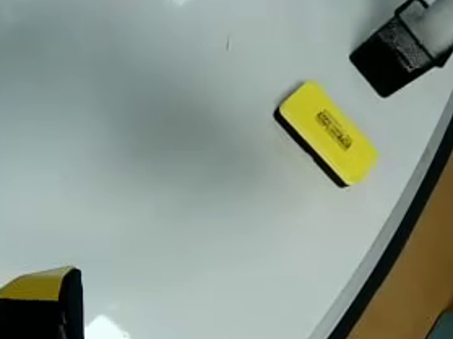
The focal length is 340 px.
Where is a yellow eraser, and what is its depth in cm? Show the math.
Location: (307, 112)
Opposite edges: (291, 94), (365, 176)
Span in pixels = √((365 - 291)² + (176 - 94)²) = 110 px
True span ≈ 11.0 cm
Distance = focal length · true span / span in pixels = 340 · 11.0 / 110 = 34.0 cm
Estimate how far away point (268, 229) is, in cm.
30.3
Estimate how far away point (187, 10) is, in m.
0.350
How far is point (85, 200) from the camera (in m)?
0.249
